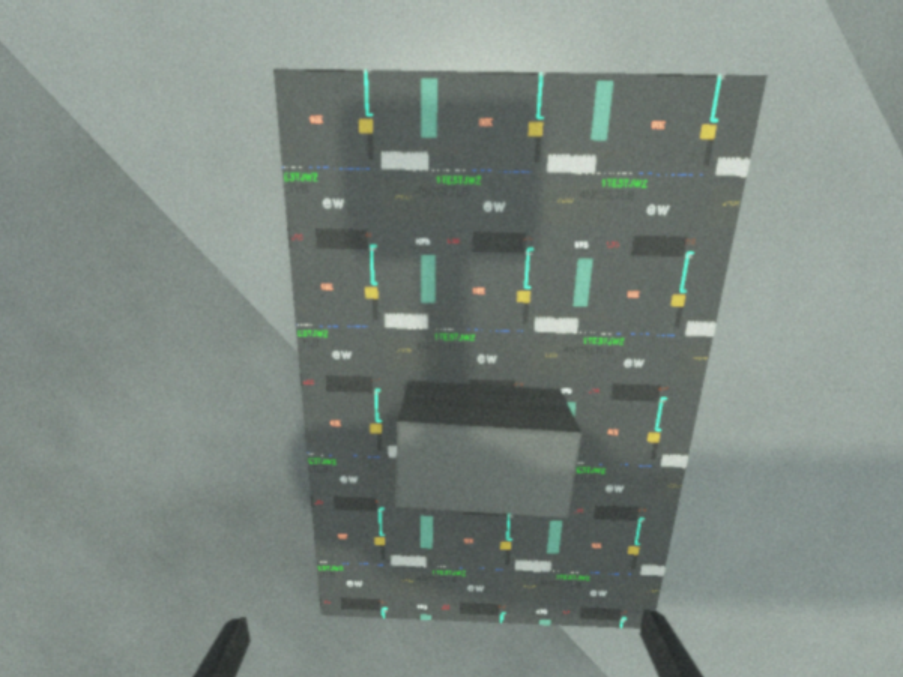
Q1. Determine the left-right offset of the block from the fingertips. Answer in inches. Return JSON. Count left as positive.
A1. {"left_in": -0.5}

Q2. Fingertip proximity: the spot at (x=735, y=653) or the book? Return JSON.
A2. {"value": "book"}

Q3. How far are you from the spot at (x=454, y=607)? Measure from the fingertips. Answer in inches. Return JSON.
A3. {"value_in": 4.5}

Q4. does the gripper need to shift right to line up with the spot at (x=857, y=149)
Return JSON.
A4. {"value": true}

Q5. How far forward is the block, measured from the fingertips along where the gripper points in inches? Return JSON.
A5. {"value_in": 1.9}

